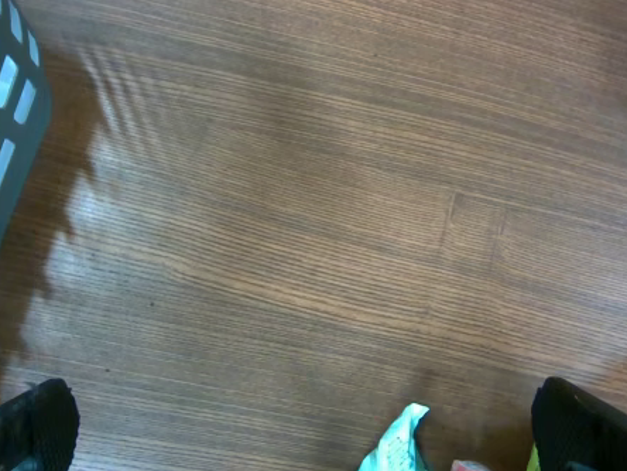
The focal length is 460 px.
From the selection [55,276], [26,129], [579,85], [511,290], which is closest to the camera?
[26,129]

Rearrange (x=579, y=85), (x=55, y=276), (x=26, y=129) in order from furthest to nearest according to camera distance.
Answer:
(x=579, y=85), (x=55, y=276), (x=26, y=129)

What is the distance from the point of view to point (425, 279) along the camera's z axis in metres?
0.293

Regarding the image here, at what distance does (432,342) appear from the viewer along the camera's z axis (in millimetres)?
289

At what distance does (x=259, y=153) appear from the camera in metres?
0.288

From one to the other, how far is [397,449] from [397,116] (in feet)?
0.670

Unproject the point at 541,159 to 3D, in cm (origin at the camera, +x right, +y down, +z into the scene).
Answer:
(15.5, -5.2, 31.2)

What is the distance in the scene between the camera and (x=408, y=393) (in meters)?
0.283

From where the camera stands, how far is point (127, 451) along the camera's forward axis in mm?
259

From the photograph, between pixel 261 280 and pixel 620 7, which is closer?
pixel 261 280

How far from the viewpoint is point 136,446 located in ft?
0.853

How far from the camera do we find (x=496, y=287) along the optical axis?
0.298 metres

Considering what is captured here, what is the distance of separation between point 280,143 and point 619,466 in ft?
0.819

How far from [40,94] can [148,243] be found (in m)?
0.100

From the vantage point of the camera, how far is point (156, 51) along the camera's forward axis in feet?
0.941

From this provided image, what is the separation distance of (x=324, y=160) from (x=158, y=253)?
0.117 metres

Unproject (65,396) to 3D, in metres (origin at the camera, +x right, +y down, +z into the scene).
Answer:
(-0.051, 0.033, 0.092)

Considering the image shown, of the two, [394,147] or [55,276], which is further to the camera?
[394,147]

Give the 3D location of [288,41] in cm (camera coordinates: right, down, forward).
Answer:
(-1.6, -12.6, 29.9)

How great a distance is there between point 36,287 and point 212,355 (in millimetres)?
110

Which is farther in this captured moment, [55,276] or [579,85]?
[579,85]

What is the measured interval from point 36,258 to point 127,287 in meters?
0.055

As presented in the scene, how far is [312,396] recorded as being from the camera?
0.904 ft
